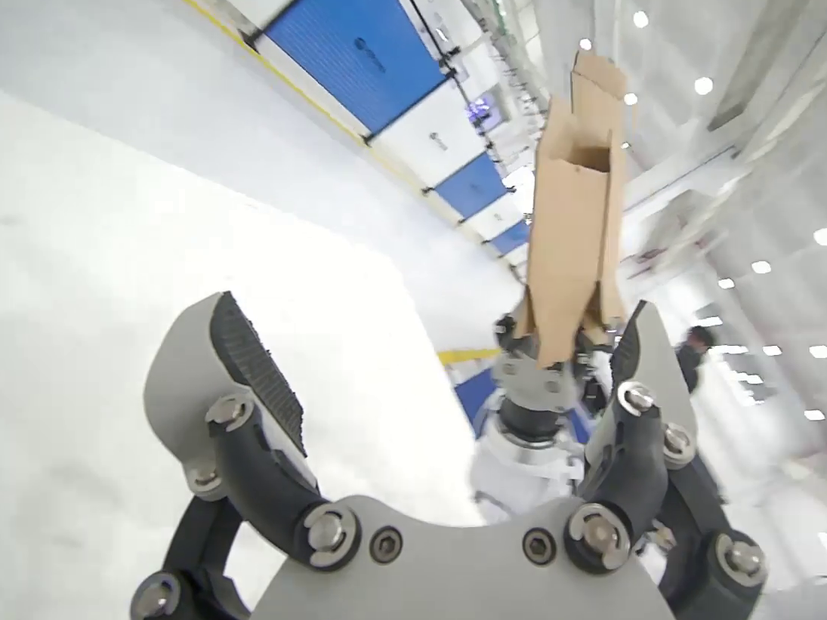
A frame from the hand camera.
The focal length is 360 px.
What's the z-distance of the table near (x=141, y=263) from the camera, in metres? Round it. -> 0.30 m
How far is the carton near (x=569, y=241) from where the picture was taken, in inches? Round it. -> 9 in
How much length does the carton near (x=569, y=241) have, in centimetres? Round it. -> 23 cm
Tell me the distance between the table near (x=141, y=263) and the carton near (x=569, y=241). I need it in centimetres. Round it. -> 36 cm
